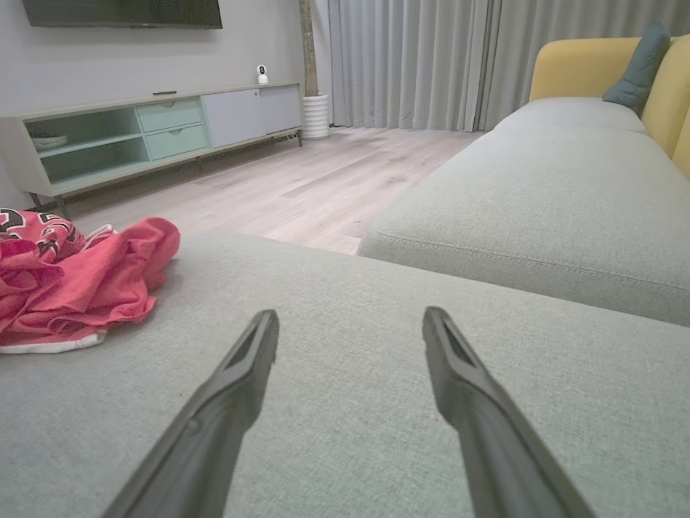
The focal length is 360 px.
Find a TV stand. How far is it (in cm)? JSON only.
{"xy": [132, 137], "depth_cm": 196.8}
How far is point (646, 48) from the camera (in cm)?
165.8
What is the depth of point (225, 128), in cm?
243.1
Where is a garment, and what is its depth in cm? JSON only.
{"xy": [58, 282], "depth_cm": 33.3}
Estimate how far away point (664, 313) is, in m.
0.426
